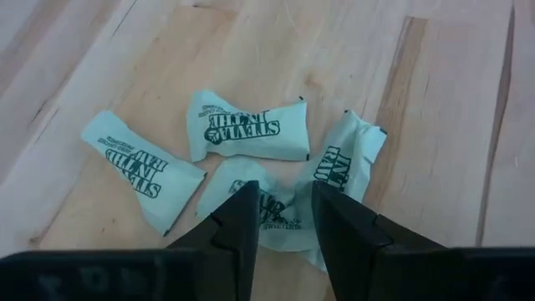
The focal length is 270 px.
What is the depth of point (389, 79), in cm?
12.3
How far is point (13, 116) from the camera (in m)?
0.165
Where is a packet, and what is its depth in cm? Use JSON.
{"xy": [164, 179], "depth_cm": 12.0}
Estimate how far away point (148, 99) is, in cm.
14.8
